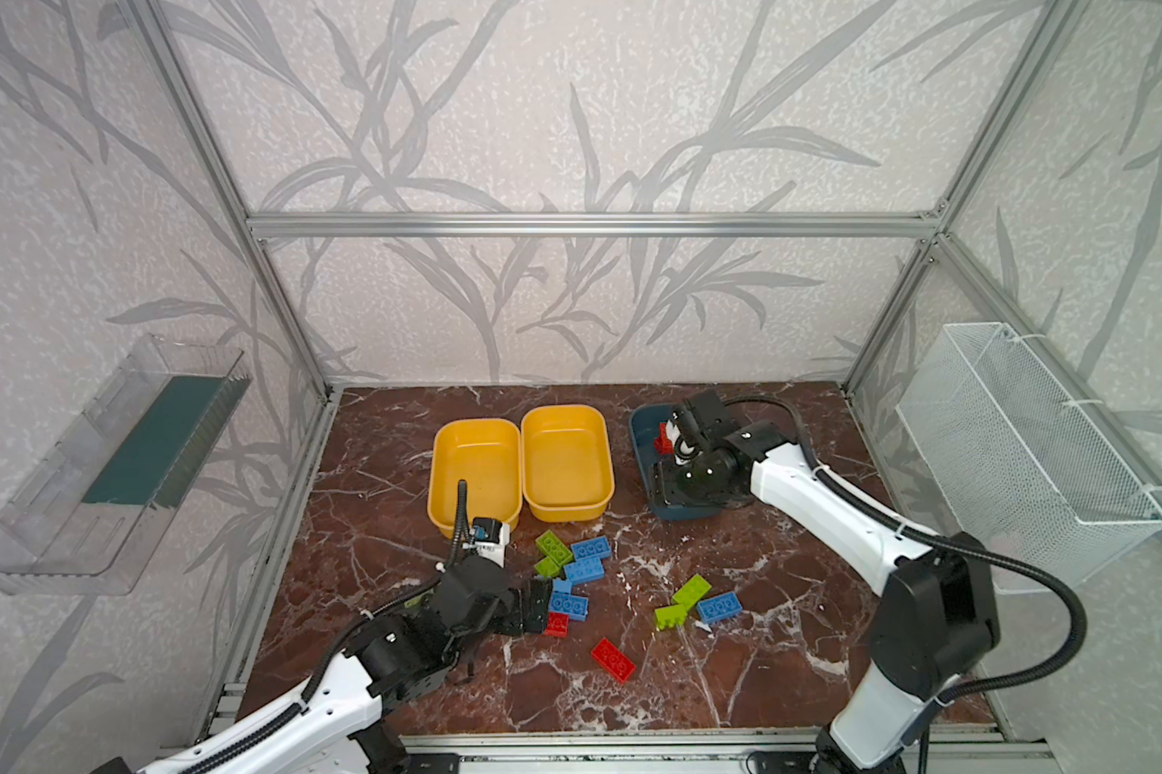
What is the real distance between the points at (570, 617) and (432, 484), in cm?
33.7
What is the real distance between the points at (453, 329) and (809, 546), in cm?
80.4
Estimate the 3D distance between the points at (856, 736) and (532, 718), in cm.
42.0
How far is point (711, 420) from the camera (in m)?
0.69
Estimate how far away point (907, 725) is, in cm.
56.4
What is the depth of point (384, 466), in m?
1.10
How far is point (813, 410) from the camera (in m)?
1.20
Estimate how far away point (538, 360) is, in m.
1.23
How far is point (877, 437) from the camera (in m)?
1.19
